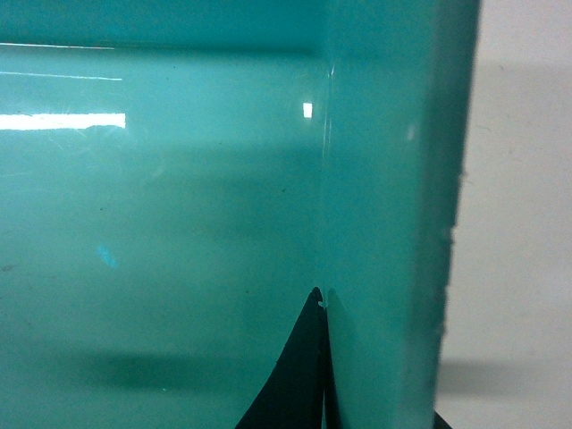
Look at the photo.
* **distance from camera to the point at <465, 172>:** 5.3 in
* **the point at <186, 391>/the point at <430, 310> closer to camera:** the point at <430, 310>
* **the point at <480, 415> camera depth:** 5.6 in
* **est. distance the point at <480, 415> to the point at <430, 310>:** 2.5 in
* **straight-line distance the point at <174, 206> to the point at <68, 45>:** 2.7 in
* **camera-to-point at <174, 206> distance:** 5.4 in
